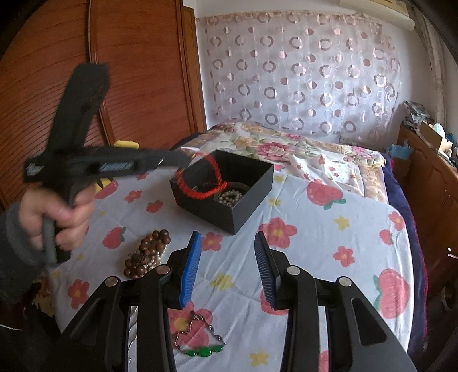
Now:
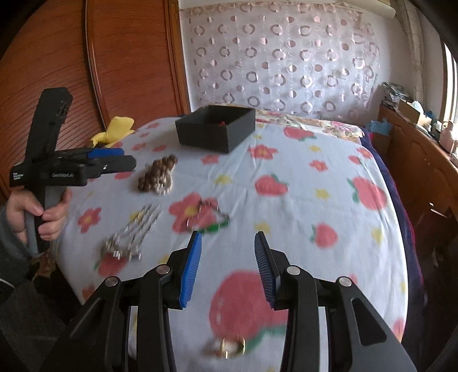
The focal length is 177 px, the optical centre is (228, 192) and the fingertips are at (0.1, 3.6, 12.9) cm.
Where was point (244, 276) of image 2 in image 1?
out of view
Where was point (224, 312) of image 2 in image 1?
out of view
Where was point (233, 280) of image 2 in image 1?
out of view
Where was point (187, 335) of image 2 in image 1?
out of view
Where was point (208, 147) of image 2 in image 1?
[210, 220]
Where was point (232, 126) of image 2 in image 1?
[240, 202]
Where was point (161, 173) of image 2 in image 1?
[150, 260]
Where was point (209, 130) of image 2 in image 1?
[210, 205]
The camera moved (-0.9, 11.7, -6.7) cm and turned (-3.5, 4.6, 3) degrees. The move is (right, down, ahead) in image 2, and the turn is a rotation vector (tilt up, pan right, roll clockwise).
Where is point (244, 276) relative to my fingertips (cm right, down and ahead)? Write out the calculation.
In image 1: out of view, so can't triangulate
Estimated depth ≈ 15.6 cm
Right of the camera ≈ 1.6 cm
Down from the camera ≈ 8.0 cm
Offset = (right, down, depth) - fingertips = (1.6, 8.0, 15.6) - (0.1, 3.6, 12.9) = (1.5, 4.4, 2.7) cm
Would closing now pinch that exact spot? no
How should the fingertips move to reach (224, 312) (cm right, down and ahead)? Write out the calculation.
In image 1: out of view, so can't triangulate
Estimated depth ≈ 13.0 cm
Right of the camera ≈ -0.3 cm
Down from the camera ≈ 10.6 cm
Offset = (right, down, depth) - fingertips = (-0.3, 10.6, 13.0) - (0.1, 3.6, 12.9) = (-0.4, 7.0, 0.1) cm
Would closing now pinch that exact spot? no
